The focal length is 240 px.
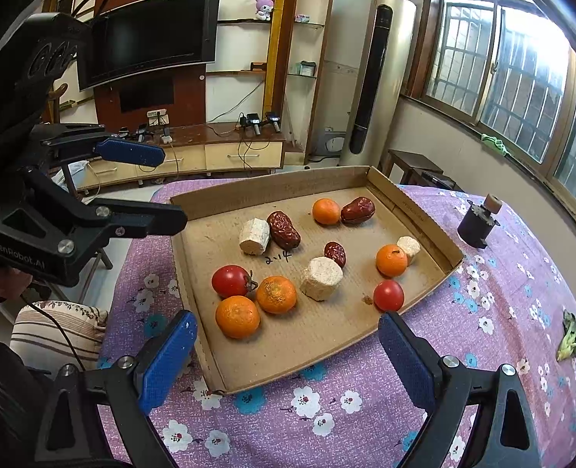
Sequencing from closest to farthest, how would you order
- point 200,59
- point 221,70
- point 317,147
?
1. point 200,59
2. point 221,70
3. point 317,147

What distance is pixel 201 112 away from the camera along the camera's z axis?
1760 mm

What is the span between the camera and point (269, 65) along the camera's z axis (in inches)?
60.51

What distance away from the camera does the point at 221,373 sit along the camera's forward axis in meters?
0.155

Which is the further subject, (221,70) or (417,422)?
(221,70)

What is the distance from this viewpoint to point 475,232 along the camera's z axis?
307mm

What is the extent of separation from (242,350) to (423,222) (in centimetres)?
27.2

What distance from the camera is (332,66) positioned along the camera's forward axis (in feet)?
5.456

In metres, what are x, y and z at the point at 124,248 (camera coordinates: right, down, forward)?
(-0.981, 0.073, 1.178)

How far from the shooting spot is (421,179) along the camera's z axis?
1216 millimetres

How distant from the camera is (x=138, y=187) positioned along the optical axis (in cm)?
163.2

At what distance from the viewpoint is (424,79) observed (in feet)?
4.775

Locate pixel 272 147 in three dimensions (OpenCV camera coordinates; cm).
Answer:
(-11.5, -64.4, 167.2)

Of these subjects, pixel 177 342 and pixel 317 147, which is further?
pixel 317 147

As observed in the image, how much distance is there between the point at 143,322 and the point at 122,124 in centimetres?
223.6

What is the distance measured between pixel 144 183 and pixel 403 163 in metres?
1.934

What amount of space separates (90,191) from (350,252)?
2.212m
